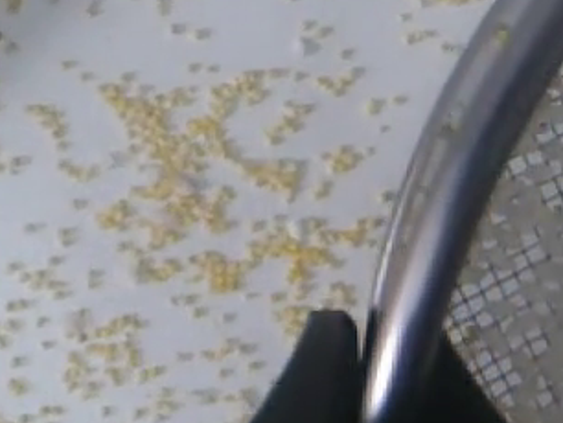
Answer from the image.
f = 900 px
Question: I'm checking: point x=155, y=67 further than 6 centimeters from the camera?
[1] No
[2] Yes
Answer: 2

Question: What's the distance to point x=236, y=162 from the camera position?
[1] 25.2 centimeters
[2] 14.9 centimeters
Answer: 2

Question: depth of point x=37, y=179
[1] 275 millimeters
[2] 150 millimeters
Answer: 2

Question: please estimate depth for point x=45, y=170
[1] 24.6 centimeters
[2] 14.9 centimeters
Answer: 2

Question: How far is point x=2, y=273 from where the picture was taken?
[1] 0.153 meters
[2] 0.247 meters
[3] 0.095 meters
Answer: 1

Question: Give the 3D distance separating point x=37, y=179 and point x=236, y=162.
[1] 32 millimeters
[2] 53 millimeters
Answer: 1

